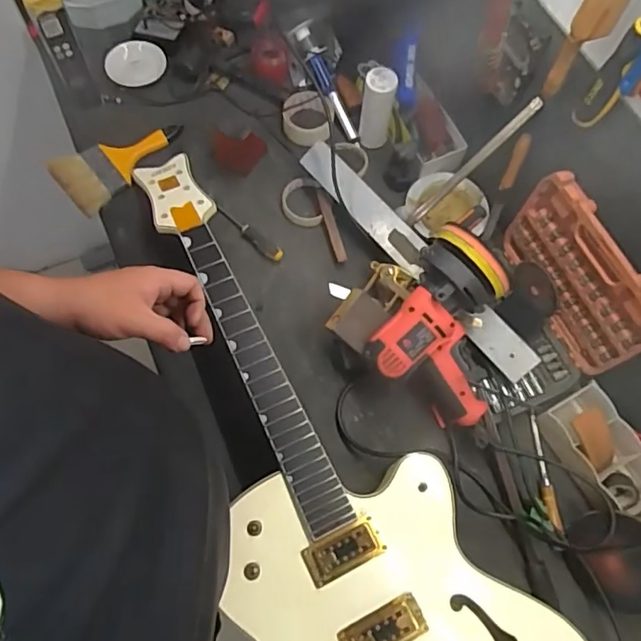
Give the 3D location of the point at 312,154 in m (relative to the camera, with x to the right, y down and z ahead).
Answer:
(-0.013, -0.273, 0.910)

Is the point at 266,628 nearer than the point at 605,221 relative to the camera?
Yes

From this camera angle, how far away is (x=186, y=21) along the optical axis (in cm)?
101.7

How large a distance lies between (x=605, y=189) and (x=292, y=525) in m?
0.562

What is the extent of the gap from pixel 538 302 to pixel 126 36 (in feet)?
2.826

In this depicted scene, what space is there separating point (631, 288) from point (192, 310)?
516mm

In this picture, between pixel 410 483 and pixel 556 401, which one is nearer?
pixel 410 483

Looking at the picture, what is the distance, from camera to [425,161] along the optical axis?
2.989 feet

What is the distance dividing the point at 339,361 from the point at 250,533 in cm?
27.1

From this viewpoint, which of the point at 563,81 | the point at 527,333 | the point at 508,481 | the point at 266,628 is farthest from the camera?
the point at 527,333

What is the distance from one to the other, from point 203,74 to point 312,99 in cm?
22.4

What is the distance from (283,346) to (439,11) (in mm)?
687

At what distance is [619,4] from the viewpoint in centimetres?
53.0

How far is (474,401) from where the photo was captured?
75.2cm

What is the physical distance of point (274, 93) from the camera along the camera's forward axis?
3.277 ft

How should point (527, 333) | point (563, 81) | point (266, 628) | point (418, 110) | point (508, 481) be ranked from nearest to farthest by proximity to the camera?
point (266, 628)
point (563, 81)
point (508, 481)
point (527, 333)
point (418, 110)

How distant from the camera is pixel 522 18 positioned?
0.677 meters

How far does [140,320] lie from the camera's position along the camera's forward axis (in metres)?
0.505

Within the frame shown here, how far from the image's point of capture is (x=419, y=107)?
0.969 meters

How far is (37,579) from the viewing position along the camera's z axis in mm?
242

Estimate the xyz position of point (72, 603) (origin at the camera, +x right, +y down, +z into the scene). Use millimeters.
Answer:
(-112, 127, 248)

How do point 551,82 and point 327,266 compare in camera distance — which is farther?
point 327,266

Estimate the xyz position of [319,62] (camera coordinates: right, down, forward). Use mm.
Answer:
(-2, -458, 977)
